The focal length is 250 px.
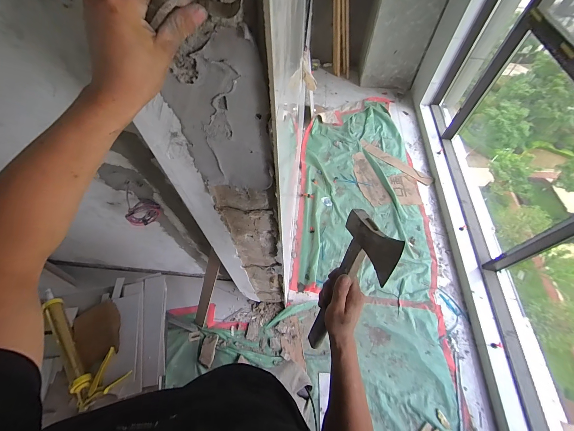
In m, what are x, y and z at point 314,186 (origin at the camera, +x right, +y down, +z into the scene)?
(0.240, -0.257, 2.229)

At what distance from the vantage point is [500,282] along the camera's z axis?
1863 mm

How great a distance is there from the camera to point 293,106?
2.562 meters

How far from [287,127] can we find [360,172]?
2.897 ft

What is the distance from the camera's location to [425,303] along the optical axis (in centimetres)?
178.6

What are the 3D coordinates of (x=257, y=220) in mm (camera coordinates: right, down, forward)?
(-86, 15, 736)

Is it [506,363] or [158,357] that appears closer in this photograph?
[158,357]

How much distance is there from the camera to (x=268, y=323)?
167.0 cm

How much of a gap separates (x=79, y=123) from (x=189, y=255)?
1.221 meters

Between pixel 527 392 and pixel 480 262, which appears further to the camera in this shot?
pixel 480 262

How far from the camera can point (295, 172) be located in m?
2.310

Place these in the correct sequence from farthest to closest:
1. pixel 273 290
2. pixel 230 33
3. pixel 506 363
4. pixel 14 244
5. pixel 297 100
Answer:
pixel 297 100 > pixel 506 363 > pixel 273 290 > pixel 230 33 > pixel 14 244

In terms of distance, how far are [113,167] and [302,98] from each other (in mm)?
2125

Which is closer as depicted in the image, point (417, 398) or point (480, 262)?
point (417, 398)

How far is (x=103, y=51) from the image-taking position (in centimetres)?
25.2

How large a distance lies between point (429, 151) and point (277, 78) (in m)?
1.615

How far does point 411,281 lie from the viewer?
182.4 cm

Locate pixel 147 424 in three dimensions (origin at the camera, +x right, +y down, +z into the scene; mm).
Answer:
(-151, 224, 270)

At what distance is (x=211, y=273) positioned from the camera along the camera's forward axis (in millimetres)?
1295

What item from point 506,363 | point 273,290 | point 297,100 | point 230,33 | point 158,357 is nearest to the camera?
point 230,33

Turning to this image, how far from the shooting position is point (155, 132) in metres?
0.464

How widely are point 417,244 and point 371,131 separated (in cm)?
128.1

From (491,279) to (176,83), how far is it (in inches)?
91.07
